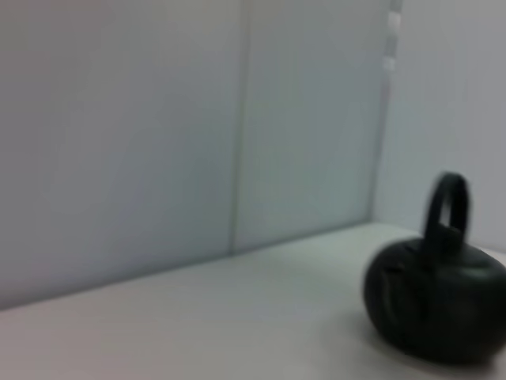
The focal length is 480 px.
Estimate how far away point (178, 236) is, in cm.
57.6
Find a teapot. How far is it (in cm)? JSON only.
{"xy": [436, 309], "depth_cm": 39.0}
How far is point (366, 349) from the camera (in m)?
0.43
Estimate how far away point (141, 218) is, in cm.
53.1
